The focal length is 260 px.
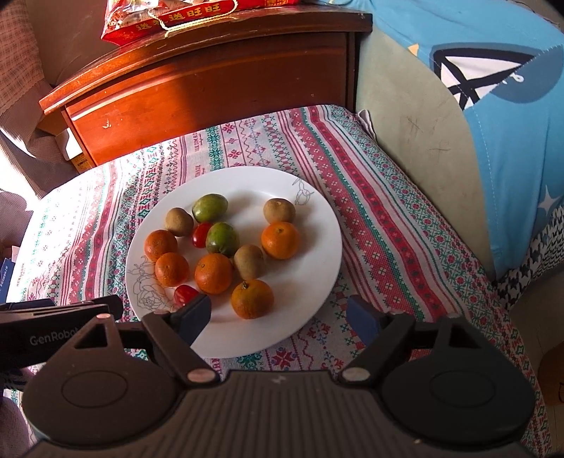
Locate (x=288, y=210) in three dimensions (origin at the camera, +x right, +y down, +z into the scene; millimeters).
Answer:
(8, -24, 229)

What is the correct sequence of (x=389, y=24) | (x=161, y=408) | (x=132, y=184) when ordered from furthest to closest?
(x=132, y=184) > (x=389, y=24) > (x=161, y=408)

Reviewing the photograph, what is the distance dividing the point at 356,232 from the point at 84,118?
0.41 meters

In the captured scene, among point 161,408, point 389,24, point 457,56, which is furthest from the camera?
point 389,24

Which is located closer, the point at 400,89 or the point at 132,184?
the point at 400,89

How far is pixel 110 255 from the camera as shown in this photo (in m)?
0.25

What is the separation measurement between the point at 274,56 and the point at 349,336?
1.112ft

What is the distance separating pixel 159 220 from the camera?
10.23 inches

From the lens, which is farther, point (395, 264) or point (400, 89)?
point (400, 89)

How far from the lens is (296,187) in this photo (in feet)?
0.87

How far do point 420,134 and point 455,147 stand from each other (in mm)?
58

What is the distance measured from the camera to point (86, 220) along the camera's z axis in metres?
0.29

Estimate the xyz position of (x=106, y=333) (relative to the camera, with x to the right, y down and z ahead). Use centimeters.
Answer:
(-5.6, 3.1, 6.8)

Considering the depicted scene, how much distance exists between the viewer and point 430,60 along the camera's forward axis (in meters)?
0.17

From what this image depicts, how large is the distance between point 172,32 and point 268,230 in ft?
1.08

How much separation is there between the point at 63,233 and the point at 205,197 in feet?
0.80

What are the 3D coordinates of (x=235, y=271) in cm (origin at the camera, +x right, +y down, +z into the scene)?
(-3.5, 2.7, 21.0)

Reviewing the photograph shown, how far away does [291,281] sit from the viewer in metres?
0.21

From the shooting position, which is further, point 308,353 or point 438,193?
point 438,193

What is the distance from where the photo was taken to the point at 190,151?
1.123 ft

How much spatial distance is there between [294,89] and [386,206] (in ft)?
0.73

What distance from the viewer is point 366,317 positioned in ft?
0.34

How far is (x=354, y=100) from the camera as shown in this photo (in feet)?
1.23
